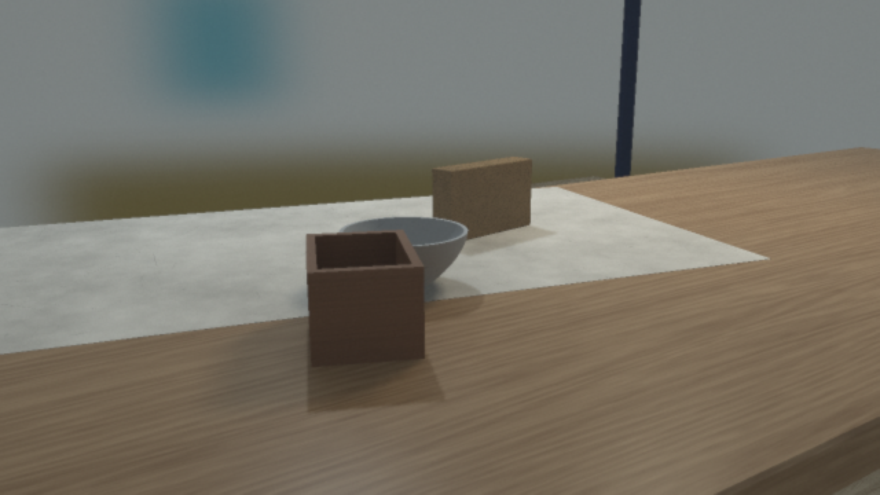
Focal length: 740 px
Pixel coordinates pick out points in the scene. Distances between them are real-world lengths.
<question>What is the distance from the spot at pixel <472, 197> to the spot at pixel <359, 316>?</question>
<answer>284 mm</answer>
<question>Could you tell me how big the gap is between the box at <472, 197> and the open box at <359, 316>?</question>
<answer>169 mm</answer>
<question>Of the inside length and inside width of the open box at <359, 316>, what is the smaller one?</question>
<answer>51 mm</answer>
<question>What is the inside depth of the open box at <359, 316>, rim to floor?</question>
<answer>48 mm</answer>
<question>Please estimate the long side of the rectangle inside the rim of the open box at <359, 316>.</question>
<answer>75 mm</answer>
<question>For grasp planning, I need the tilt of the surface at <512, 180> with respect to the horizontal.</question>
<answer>90 degrees</answer>
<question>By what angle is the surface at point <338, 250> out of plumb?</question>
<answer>0 degrees</answer>
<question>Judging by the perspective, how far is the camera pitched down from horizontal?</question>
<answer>15 degrees</answer>
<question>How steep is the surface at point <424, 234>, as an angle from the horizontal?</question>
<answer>63 degrees</answer>
